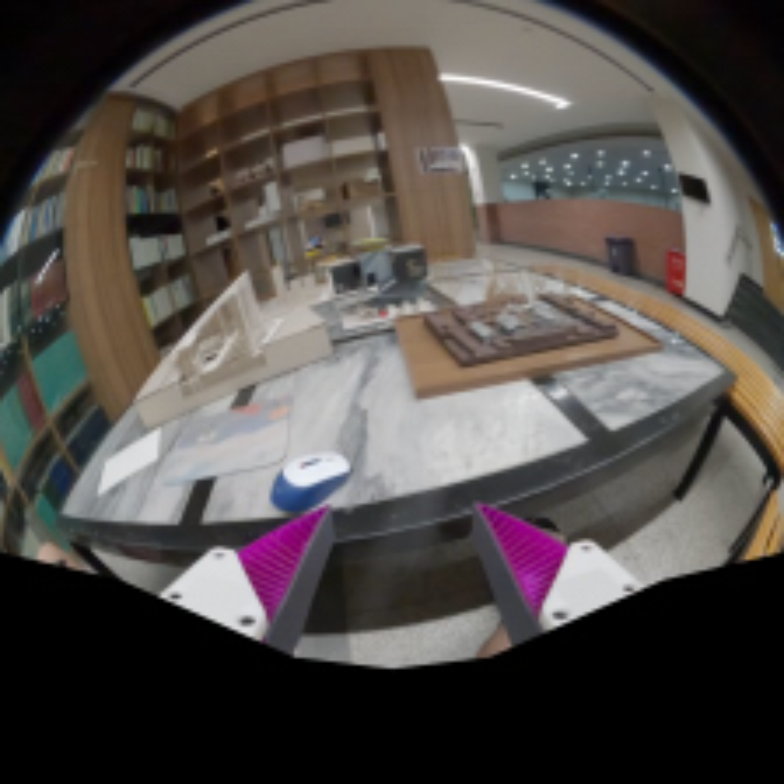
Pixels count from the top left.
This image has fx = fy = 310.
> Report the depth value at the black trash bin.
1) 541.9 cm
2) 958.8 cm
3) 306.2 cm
3) 306.2 cm
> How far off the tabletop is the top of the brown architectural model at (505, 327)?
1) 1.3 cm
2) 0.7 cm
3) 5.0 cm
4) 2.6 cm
3) 5.0 cm
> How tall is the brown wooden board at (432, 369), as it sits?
2.0 cm.
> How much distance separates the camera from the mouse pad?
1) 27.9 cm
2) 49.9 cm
2) 49.9 cm
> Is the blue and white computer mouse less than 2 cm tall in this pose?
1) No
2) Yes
1) No
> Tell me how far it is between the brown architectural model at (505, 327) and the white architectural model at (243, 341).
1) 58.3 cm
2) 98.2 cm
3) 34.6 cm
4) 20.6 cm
1) 58.3 cm
